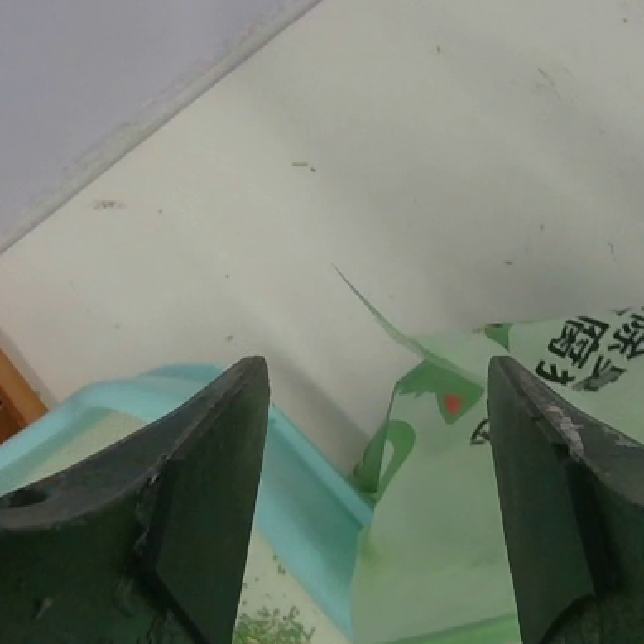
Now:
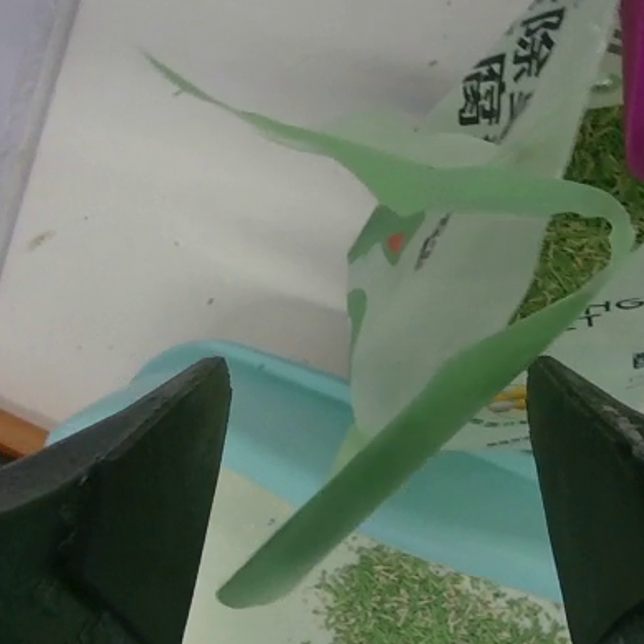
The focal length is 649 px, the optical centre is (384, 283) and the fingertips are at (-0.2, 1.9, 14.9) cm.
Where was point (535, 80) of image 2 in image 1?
[626, 361]
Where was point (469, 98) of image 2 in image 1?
[565, 336]
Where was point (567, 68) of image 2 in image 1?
out of view
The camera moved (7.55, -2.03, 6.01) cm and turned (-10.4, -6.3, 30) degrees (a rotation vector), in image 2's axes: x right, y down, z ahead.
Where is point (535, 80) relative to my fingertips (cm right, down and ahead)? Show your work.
Match in image 1: (626, 361)
Lens distortion: small
Corrected for the turn = (626, 361) rotated by (10.4, 6.3, -30) degrees = (688, 90)
Disparity in x = 688 - 535 = 153 px
Pixels from centre = 688 - 384 = 304 px
Depth = (focal length * move right - pixels from centre * move ahead) / disparity = (649 * 7.55 - 304 * 6.01) / 153 = (4899.95 - 1827.04) / 153 = 3072.91 / 153 = 20.1 cm
Right of the camera = (x - centre x) * depth / focal length = (535 - 384) * 20.1 / 649 = 4.7 cm
Down from the camera = (y - centre y) * depth / focal length = (80 - 283) * 20.1 / 649 = -6.3 cm
From the fingertips = (right, down, depth) - fingertips = (4.7, -6.3, 20.1) - (-0.2, 1.9, 14.9) = (4.9, -8.2, 5.2) cm
If I closed now, would that point be between the fingertips? no
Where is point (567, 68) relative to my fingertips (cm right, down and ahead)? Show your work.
Match in image 1: out of view, so can't triangulate
Estimated depth: about 17.2 cm
Right of the camera = (x - centre x) * depth / focal length = (567 - 384) * 17.2 / 649 = 4.8 cm
Down from the camera = (y - centre y) * depth / focal length = (68 - 283) * 17.2 / 649 = -5.7 cm
From the fingertips = (right, down, depth) - fingertips = (4.8, -5.7, 17.2) - (-0.2, 1.9, 14.9) = (5.0, -7.6, 2.3) cm
If I closed now, would that point be between the fingertips? no
